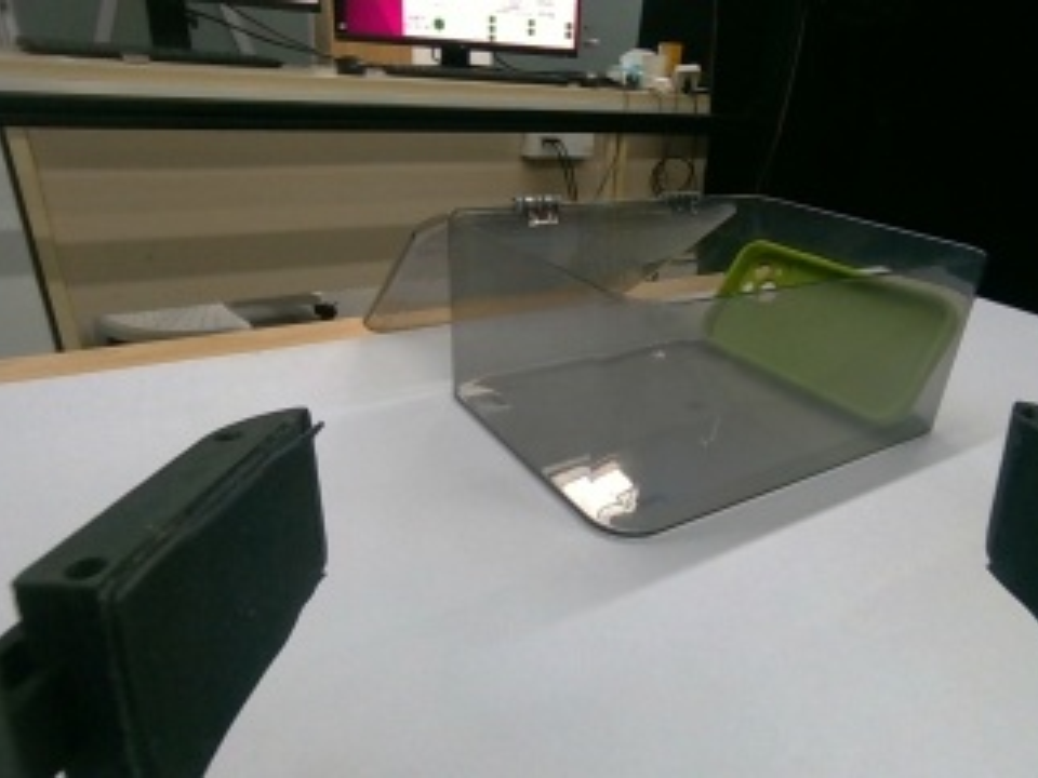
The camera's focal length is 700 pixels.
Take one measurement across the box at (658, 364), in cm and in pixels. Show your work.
Real size ≈ 25.4 cm
Endpoints: (451, 369), (950, 358)
Size in the image = sqrt((950 - 451)^2 + (369 - 358)^2) = 499 px
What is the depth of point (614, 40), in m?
2.43
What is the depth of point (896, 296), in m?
0.31
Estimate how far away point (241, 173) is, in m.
1.29
